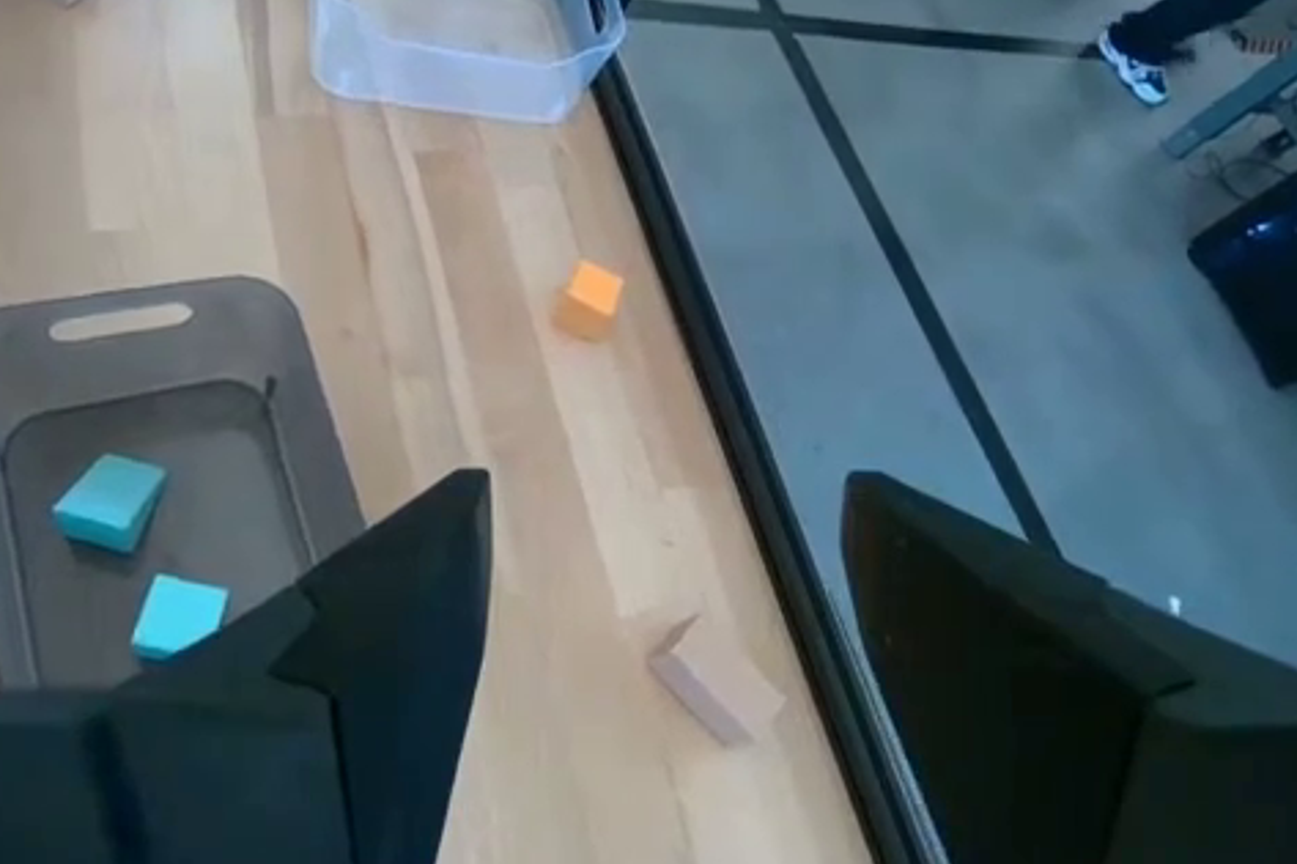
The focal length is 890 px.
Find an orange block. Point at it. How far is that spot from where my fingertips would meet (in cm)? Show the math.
Where the fingertips would meet: pixel (659, 522), depth ≈ 10.9 cm
Orange block: pixel (588, 303), depth ≈ 53.1 cm
Ahead = object depth − fingertip depth = 53.1 − 10.9 = 42.2 cm
Right of the fingertips ≈ -0.1 cm
Down from the fingertips ≈ -5.9 cm
Distance = √(ahead² + right² + down²) = √(42.2² + (-0.1)² + (-5.9)²) = 42.6 cm
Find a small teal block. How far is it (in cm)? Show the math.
Location: (108, 503)
Edges: (91, 542), (121, 460)
Apparent span = √((121 − 91)² + (542 − 460)²) = 87 px
True span ≈ 3.9 cm
Depth = focal length × true span / apparent span = 890 × 3.9 / 87 = 39.9 cm
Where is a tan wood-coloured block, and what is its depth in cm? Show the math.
Location: (703, 667)
Edges: (670, 634), (763, 728)
Apparent span = √((763 − 670)² + (728 − 634)²) = 132 px
True span ≈ 6.7 cm
Depth = focal length × true span / apparent span = 890 × 6.7 / 132 = 45.2 cm
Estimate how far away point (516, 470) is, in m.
0.494
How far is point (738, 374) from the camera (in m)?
0.563
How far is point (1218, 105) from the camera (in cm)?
265.4
